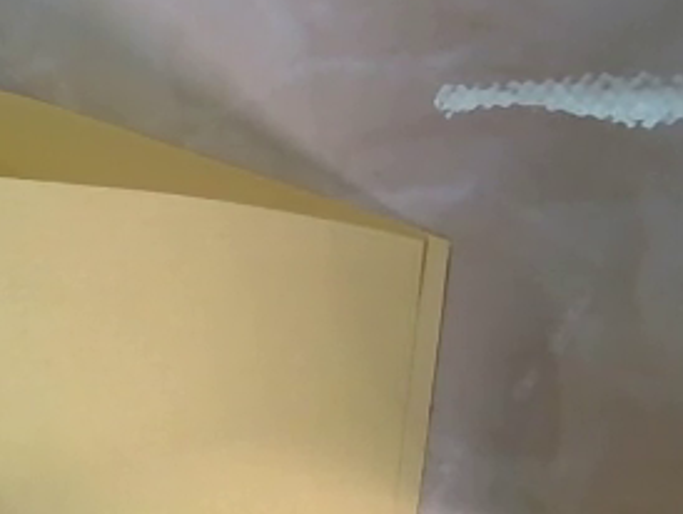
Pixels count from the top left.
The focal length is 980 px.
Measure how far the surface at (28, 168) and the surface at (235, 270) are from each other. Reply in plain English.
approx 0.026 m
Q: distance between the surface at (66, 243) and the surface at (355, 435)? Reply in plain English.
It comes to 0.037 m.
Distance of the surface at (355, 435) from the lens? Reply in plain English.
About 0.106 m from the camera.
Estimate the distance between the camera and the surface at (28, 168). Reply in plain English.
Its depth is about 0.109 m.
From this vantage point, how far off is the surface at (66, 243)? Reply in plain English.
0.108 m.
